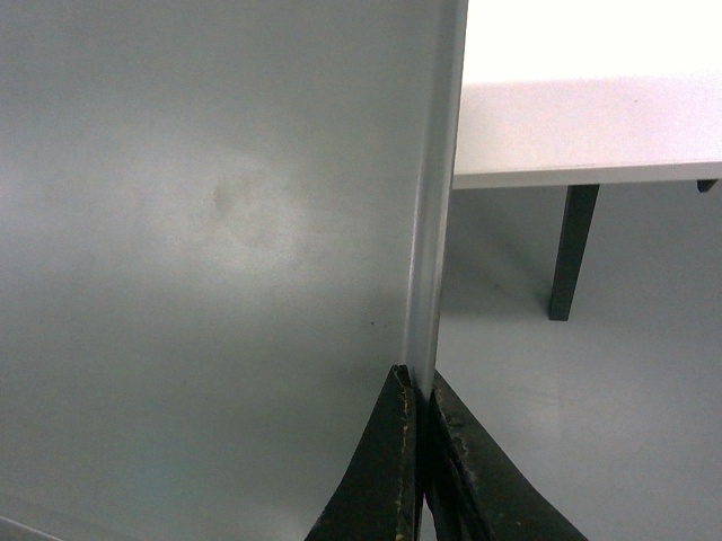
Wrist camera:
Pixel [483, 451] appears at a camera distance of 7 cm.
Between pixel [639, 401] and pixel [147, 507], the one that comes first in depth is pixel [147, 507].
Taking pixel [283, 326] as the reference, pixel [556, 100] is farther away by 15 cm.
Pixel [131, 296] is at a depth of 13 cm.
